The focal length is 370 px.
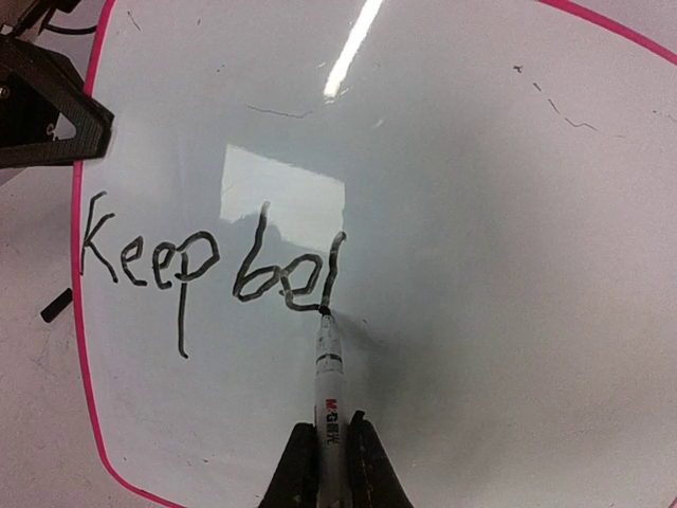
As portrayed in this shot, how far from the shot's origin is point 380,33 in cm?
11.9

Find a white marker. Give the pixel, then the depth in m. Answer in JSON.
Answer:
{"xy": [330, 369], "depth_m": 0.118}

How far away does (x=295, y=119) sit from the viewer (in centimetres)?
12.8

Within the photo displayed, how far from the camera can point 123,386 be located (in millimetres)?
162

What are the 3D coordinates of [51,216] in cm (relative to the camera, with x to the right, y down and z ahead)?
(-37.5, -5.3, 39.2)

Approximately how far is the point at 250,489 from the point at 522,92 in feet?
0.751

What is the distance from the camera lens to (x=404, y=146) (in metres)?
0.126

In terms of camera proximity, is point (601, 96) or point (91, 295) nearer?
point (601, 96)

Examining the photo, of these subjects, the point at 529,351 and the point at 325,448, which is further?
the point at 529,351

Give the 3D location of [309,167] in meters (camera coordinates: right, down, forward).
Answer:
(-0.007, -0.032, 0.131)

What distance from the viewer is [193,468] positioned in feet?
0.553

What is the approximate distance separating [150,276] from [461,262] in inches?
5.09

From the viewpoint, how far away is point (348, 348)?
0.144 meters

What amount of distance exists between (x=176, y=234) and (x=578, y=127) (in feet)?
0.558

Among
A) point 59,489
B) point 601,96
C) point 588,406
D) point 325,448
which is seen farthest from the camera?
point 59,489

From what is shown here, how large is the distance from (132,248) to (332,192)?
0.091 m

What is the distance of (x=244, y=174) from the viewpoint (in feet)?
0.439

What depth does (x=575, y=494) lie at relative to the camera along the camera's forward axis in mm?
156
